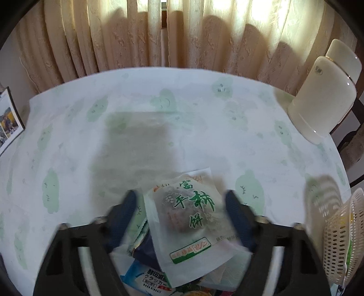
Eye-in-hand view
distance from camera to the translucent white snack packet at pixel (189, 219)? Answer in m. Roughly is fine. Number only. 0.10
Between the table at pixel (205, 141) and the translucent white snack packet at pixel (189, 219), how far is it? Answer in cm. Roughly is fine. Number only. 11
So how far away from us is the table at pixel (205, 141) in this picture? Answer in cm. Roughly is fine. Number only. 19
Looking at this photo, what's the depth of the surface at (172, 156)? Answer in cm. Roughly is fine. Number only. 17
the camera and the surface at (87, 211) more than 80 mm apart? yes
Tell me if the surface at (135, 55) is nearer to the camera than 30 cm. no
